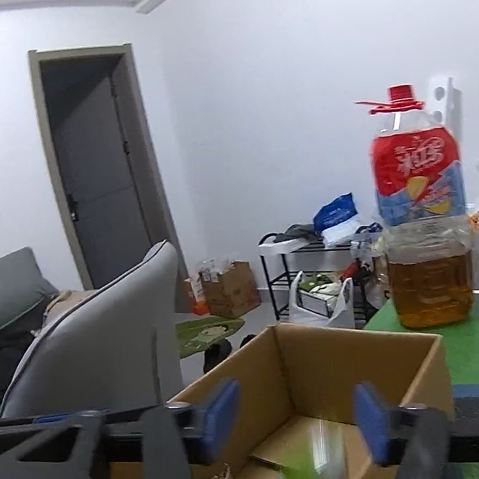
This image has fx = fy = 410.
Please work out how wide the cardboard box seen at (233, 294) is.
35.1 cm

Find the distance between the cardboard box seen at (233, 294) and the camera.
256.6 cm

